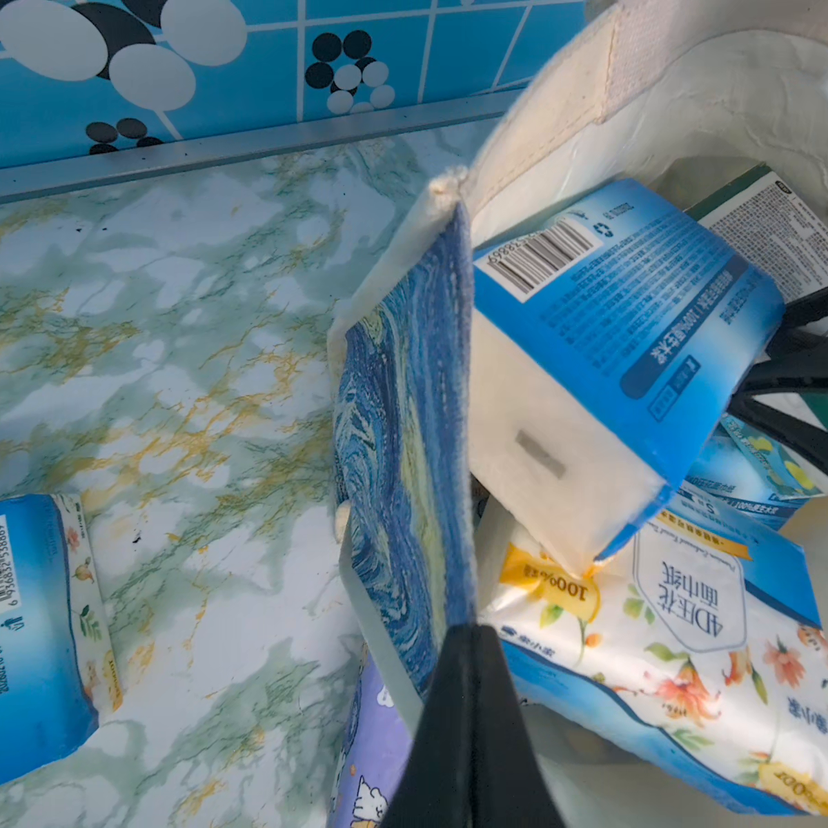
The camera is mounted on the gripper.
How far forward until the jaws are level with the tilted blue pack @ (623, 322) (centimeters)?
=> The tilted blue pack @ (623, 322) is 8.1 cm ahead.
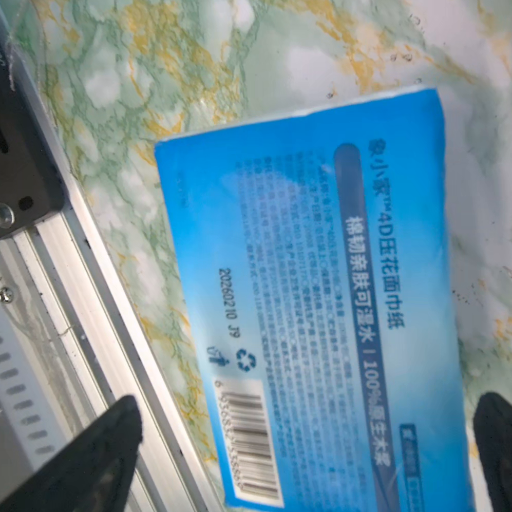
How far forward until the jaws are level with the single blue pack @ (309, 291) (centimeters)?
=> The single blue pack @ (309, 291) is 3.0 cm ahead.
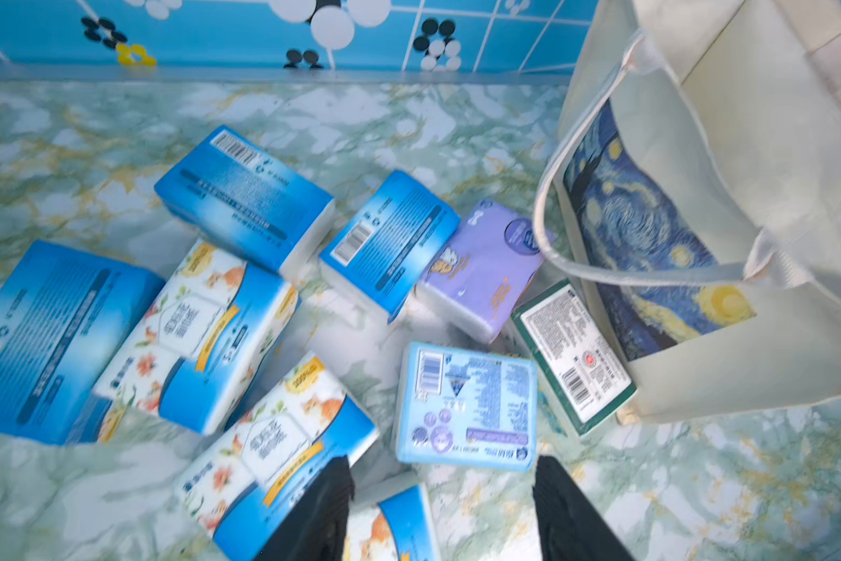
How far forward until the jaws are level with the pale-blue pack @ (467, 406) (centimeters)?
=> The pale-blue pack @ (467, 406) is 19.1 cm ahead.
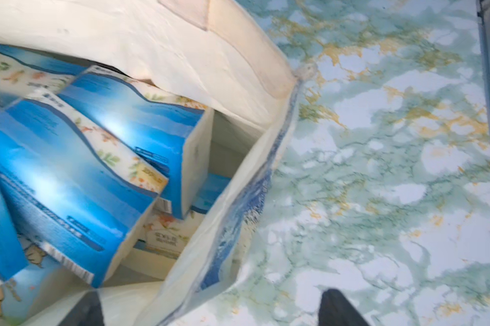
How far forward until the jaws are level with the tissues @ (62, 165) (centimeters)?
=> The tissues @ (62, 165) is 13.4 cm ahead.
